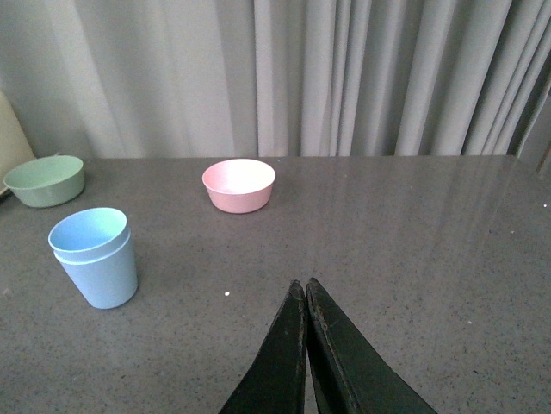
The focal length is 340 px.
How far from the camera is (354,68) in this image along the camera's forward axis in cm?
62.8

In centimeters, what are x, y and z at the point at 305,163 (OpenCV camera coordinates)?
(6.1, -9.8, 70.9)

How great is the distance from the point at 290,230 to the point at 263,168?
0.15 m

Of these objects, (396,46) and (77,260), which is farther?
(396,46)

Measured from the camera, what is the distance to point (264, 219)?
54.1 cm

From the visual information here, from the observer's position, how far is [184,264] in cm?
45.5

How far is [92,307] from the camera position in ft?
1.29

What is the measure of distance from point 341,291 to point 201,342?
0.17 m

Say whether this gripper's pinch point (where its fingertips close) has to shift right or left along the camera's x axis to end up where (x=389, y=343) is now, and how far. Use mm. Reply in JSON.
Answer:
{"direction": "right", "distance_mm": 110}

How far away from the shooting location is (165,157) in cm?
74.7

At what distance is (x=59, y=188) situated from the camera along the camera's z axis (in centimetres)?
57.0

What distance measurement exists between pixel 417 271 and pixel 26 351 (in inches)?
17.93

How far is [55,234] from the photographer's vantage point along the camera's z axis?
14.09 inches

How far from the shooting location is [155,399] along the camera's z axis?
1.004 ft

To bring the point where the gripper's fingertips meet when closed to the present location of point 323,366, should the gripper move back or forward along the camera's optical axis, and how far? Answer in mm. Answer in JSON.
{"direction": "back", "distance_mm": 23}

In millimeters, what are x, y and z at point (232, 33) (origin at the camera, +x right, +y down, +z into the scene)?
(-77, -313, 600)

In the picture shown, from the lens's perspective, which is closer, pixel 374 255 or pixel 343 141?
pixel 374 255

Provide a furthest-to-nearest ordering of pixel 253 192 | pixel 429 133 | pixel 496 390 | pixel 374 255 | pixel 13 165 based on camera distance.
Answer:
1. pixel 429 133
2. pixel 13 165
3. pixel 253 192
4. pixel 374 255
5. pixel 496 390

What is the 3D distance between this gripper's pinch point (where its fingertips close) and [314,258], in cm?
37.0

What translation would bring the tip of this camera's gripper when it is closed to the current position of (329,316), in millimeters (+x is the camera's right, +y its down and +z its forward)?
(5, 2, -20)

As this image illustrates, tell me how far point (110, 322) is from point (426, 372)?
0.33m

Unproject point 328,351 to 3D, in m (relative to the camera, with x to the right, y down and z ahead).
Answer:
(0.011, 0.029, 0.071)

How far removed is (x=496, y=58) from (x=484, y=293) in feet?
1.51

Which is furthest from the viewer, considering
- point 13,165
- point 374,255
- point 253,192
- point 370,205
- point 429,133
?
point 429,133

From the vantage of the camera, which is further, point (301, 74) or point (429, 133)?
point (429, 133)

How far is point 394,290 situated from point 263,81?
1.441 ft

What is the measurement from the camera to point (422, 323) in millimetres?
375
